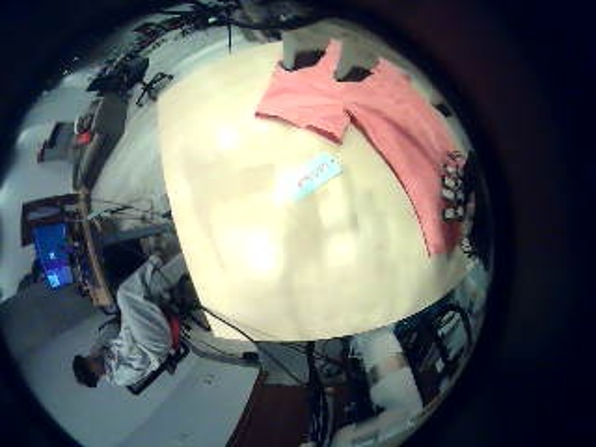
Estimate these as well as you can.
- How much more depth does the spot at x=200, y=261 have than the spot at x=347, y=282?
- Estimated 9.7cm.
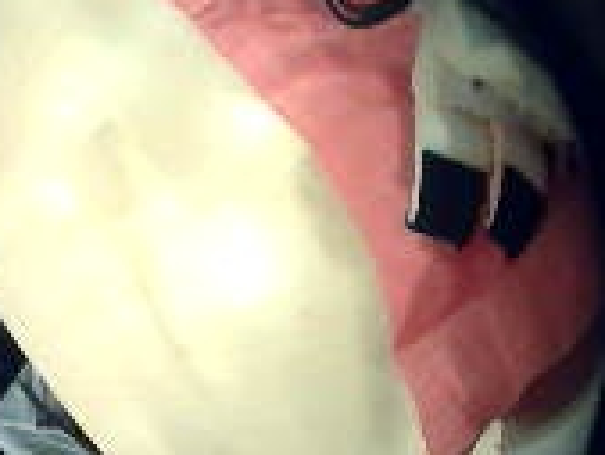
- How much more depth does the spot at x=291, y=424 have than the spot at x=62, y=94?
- Estimated 4.3cm.
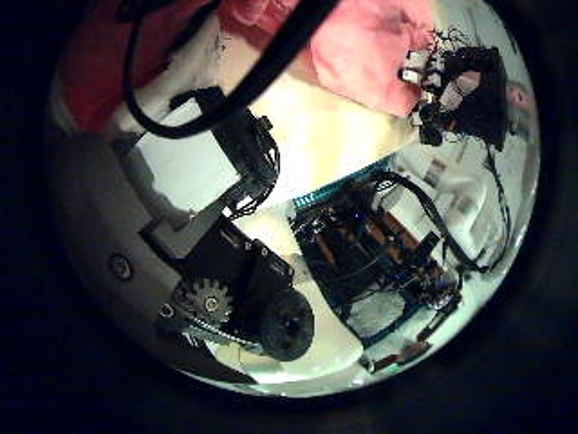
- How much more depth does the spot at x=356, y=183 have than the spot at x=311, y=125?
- Estimated 19.0cm.
